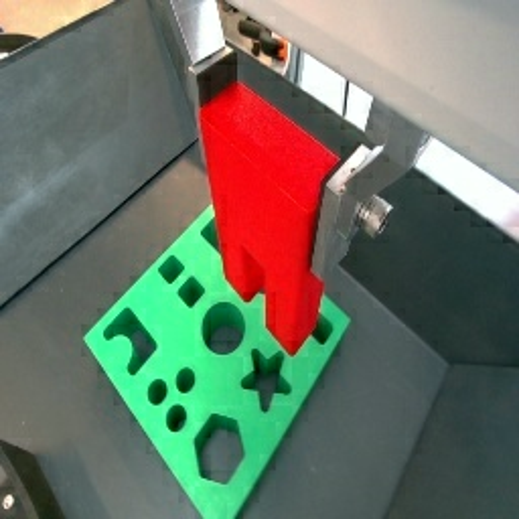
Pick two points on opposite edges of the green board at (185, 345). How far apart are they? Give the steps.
Actual size ≈ 23.4 cm
Edges: (122, 296), (288, 425)
Size in the image = √((288 − 122)² + (425 − 296)²) = 210 px
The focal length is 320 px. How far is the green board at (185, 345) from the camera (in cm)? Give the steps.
Depth = focal length × actual size / size in the image = 320 × 23.4 / 210 = 35.7 cm
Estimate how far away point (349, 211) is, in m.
0.109
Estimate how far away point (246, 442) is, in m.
0.327
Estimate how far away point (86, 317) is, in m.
0.439
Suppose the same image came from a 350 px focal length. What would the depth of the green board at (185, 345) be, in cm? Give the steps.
Depth = focal length × actual size / size in the image = 350 × 23.4 / 210 = 39.0 cm
